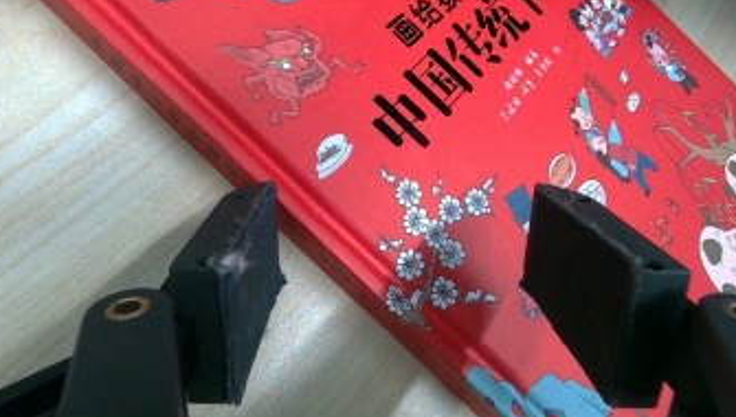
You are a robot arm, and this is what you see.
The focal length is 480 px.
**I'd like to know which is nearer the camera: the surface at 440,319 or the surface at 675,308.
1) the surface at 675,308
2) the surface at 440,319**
1

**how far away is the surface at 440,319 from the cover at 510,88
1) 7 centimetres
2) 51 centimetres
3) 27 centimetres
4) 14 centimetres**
1

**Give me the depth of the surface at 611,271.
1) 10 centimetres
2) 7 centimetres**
2

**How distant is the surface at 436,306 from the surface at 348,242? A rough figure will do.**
2 centimetres

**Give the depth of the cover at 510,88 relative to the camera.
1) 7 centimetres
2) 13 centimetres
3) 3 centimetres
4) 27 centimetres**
2

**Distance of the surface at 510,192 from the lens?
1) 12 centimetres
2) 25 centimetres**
1

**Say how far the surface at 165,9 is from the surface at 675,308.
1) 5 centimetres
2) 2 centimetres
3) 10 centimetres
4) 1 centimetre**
3

